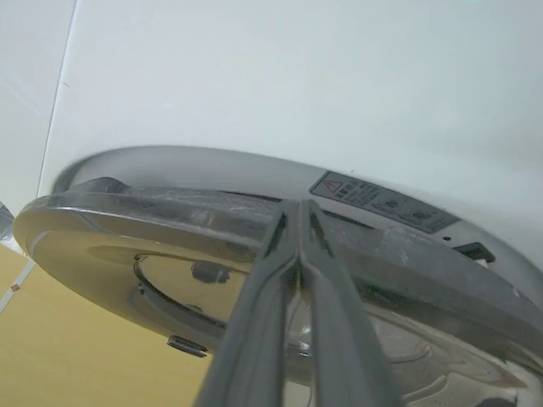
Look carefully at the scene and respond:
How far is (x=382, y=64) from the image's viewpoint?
0.327 ft

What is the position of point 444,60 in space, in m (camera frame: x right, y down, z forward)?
(0.053, -0.044, 0.093)

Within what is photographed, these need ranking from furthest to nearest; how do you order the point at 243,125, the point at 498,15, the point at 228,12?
1. the point at 243,125
2. the point at 228,12
3. the point at 498,15

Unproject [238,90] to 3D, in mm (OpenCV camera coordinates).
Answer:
(-13, -45, 126)

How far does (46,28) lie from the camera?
0.132m

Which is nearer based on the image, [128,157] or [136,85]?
[136,85]

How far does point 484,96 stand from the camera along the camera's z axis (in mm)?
98

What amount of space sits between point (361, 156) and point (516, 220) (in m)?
0.079

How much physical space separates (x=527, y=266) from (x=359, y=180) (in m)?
0.102

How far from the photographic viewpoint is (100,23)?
0.396 feet

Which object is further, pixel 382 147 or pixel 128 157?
pixel 128 157

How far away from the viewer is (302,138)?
0.134m

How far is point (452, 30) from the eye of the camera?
0.086 meters

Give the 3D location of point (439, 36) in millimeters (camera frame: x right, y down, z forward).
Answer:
(49, -49, 88)

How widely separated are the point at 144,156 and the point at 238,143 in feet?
0.197

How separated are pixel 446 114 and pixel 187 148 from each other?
0.117 meters

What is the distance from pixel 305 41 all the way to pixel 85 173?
170 mm

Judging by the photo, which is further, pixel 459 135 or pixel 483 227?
pixel 483 227

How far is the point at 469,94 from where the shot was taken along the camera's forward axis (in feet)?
0.325

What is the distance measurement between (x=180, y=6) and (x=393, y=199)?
0.117m

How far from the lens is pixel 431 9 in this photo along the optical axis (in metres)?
0.083

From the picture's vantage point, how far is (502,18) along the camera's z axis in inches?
3.14

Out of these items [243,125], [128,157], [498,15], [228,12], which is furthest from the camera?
[128,157]
